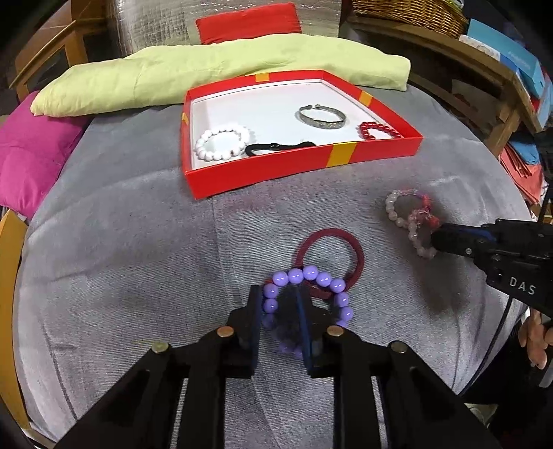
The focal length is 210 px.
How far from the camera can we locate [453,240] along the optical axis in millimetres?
121

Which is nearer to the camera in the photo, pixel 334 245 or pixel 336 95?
pixel 334 245

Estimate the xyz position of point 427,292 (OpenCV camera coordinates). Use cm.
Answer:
(11.3, 4.2, 12.6)

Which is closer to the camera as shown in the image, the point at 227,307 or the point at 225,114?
the point at 227,307

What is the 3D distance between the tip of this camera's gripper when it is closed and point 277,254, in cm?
2.8

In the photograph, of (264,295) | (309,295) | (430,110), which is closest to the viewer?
(309,295)

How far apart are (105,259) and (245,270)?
13.1cm

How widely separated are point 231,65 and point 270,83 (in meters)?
0.083

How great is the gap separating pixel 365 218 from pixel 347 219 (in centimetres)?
1.6

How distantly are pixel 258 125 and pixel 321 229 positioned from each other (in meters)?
0.160

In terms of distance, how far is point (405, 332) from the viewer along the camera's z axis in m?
0.114

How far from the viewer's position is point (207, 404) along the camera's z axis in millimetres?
41

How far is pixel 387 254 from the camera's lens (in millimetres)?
143

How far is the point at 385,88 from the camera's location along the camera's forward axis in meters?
0.385

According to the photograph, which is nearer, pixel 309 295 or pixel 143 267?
pixel 309 295

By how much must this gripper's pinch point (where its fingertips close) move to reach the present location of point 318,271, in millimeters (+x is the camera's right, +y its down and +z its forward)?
(27, -13, 1)

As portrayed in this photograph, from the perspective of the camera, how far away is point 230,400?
0.097 metres

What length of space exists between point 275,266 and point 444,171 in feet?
0.829

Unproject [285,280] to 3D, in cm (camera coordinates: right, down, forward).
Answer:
(0.6, 2.7, 12.9)

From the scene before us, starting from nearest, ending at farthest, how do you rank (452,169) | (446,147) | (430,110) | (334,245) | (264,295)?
(264,295), (334,245), (452,169), (446,147), (430,110)

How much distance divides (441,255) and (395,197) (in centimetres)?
6.8

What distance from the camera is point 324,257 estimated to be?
14.4cm

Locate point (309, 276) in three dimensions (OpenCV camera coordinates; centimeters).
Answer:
(2.1, 2.4, 12.9)

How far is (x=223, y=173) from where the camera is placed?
0.520 feet

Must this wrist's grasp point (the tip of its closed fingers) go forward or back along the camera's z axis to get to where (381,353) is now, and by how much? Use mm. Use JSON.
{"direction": "back", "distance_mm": 67}

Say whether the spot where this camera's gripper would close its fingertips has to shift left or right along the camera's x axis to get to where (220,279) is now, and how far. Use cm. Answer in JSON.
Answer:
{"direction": "left", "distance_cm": 3.7}

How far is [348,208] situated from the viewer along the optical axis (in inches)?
6.52
